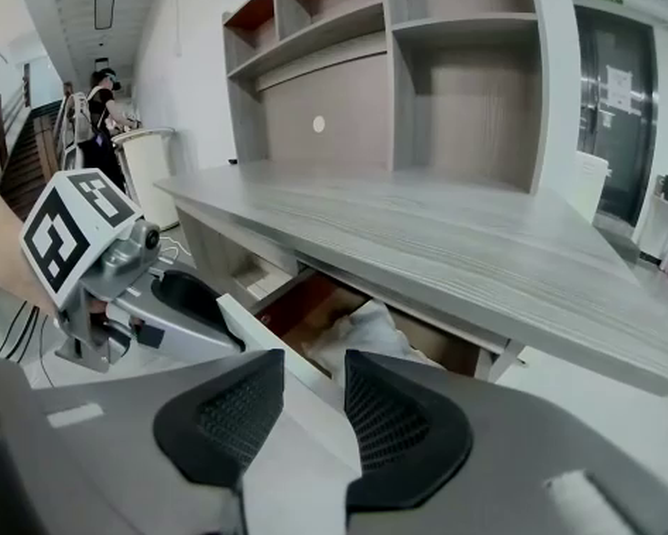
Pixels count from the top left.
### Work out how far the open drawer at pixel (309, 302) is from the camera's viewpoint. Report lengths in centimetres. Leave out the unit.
24.7

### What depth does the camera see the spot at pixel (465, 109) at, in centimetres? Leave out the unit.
33.9

